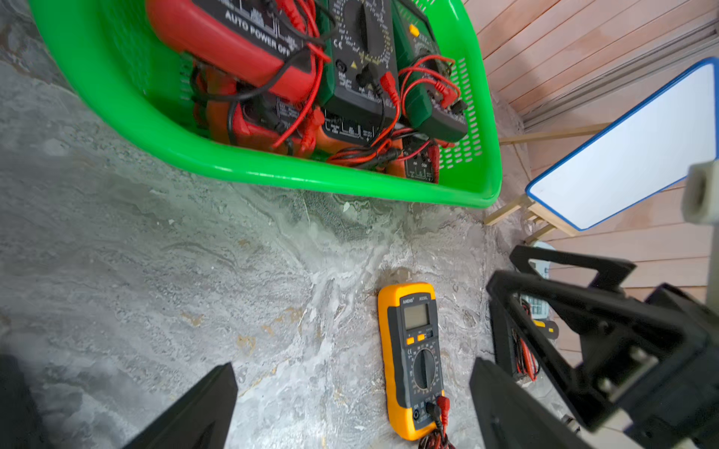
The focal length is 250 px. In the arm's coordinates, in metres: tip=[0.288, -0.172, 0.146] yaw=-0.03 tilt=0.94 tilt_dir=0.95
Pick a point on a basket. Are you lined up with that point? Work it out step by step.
Basket: at (101, 61)
Going straight down, the gripper lands at: (251, 336)
Gap right in the picture ≈ -0.093 m
Gap up in the picture ≈ 0.107 m
Picture right, in the arm's axes = (cos(yaw), sin(yaw)) = (cos(-0.03), sin(-0.03)) = (1.000, -0.030)
Picture up, in the arm's axes = (-sin(yaw), cos(yaw)) = (0.030, 1.000)
Move = gap right × picture right + gap up × picture up = -0.093 × (1.000, -0.030) + 0.107 × (0.030, 1.000) = (-0.090, 0.110) m
New position = tip + move = (0.288, -0.172) + (-0.090, 0.110) = (0.198, -0.062) m
Length of the move = √((-0.090)² + 0.110²) = 0.142 m
Lined up (within 0.02 m)? 0.142 ≥ 0.02, so no
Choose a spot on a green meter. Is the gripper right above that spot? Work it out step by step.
Green meter: at (440, 122)
Going straight down, the gripper lands at: (251, 336)
Gap right in the picture ≈ 0.129 m
Gap up in the picture ≈ 0.179 m
Picture right, in the arm's axes = (cos(yaw), sin(yaw)) = (cos(-0.03), sin(-0.03)) = (1.000, -0.030)
Picture up, in the arm's axes = (-sin(yaw), cos(yaw)) = (0.030, 1.000)
Move = gap right × picture right + gap up × picture up = 0.129 × (1.000, -0.030) + 0.179 × (0.030, 1.000) = (0.134, 0.175) m
New position = tip + move = (0.288, -0.172) + (0.134, 0.175) = (0.422, 0.003) m
Length of the move = √(0.134² + 0.175²) = 0.220 m
Lined up (within 0.02 m)? 0.220 ≥ 0.02, so no
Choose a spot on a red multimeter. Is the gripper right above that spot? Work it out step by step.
Red multimeter: at (228, 33)
Going straight down, the gripper lands at: (251, 336)
Gap right in the picture ≈ -0.054 m
Gap up in the picture ≈ 0.138 m
Picture right, in the arm's axes = (cos(yaw), sin(yaw)) = (cos(-0.03), sin(-0.03)) = (1.000, -0.030)
Picture up, in the arm's axes = (-sin(yaw), cos(yaw)) = (0.030, 1.000)
Move = gap right × picture right + gap up × picture up = -0.054 × (1.000, -0.030) + 0.138 × (0.030, 1.000) = (-0.050, 0.140) m
New position = tip + move = (0.288, -0.172) + (-0.050, 0.140) = (0.238, -0.032) m
Length of the move = √((-0.050)² + 0.140²) = 0.149 m
Lined up (within 0.02 m)? 0.149 ≥ 0.02, so no
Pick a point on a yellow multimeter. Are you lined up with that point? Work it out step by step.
Yellow multimeter: at (405, 301)
Going straight down, the gripper lands at: (251, 336)
Gap right in the picture ≈ 0.144 m
Gap up in the picture ≈ 0.024 m
Picture right, in the arm's axes = (cos(yaw), sin(yaw)) = (cos(-0.03), sin(-0.03)) = (1.000, -0.030)
Picture up, in the arm's axes = (-sin(yaw), cos(yaw)) = (0.030, 1.000)
Move = gap right × picture right + gap up × picture up = 0.144 × (1.000, -0.030) + 0.024 × (0.030, 1.000) = (0.145, 0.020) m
New position = tip + move = (0.288, -0.172) + (0.145, 0.020) = (0.433, -0.152) m
Length of the move = √(0.145² + 0.020²) = 0.146 m
Lined up (within 0.02 m)? 0.146 ≥ 0.02, so no
